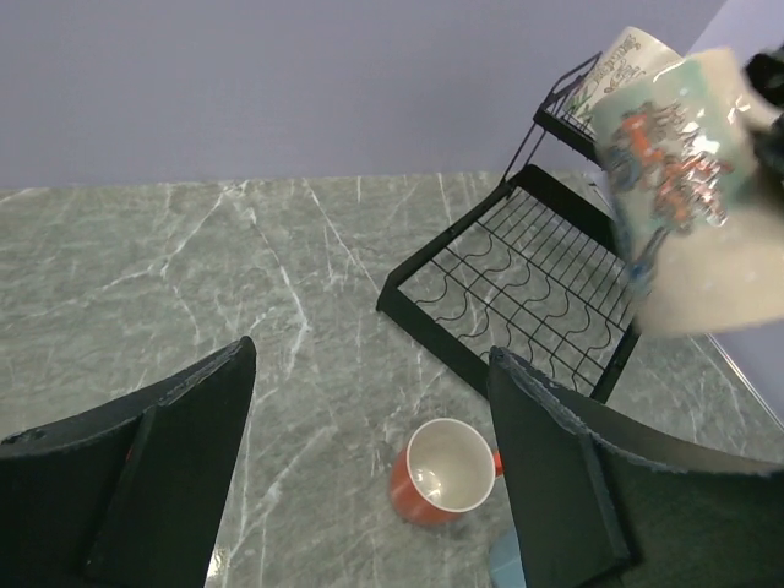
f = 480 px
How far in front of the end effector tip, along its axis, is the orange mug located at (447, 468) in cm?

9.6 centimetres.

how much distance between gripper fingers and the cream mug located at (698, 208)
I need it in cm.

18.6 centimetres.

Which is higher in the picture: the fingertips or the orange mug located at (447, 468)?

The fingertips.

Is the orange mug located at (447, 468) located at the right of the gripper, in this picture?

Yep.

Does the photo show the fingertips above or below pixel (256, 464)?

Above.

